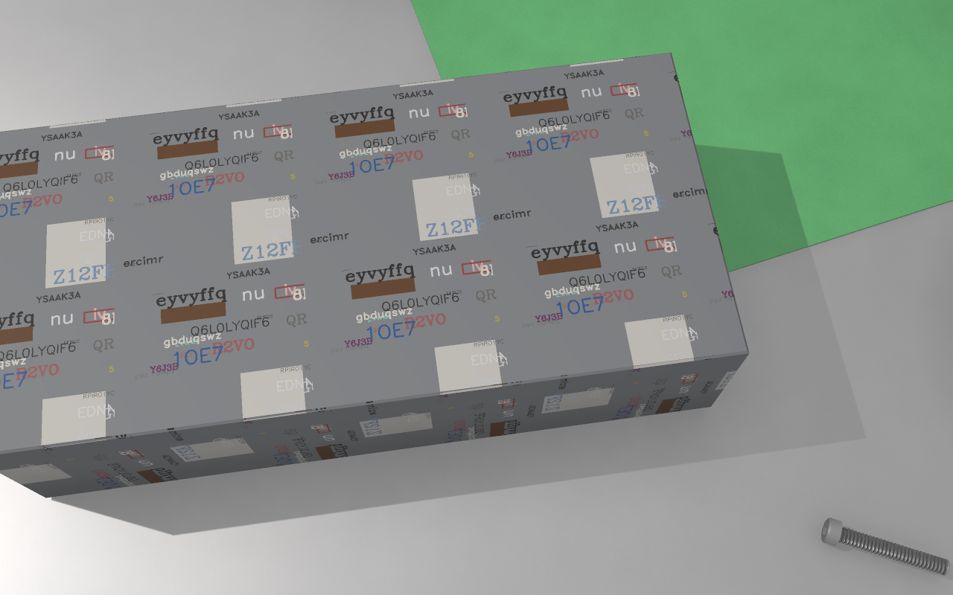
Q1. What is the depth value of the spot at (570, 418)?
A) 37.5 cm B) 18.9 cm
A1. A)

Q2. Depth to the box near (355, 274), please.
A) 9.2 cm B) 17.8 cm C) 34.3 cm
A2. C)

Q3. The bolt near (881, 547) — depth?
A) 23.0 cm B) 36.2 cm C) 14.6 cm D) 57.2 cm
A3. B)

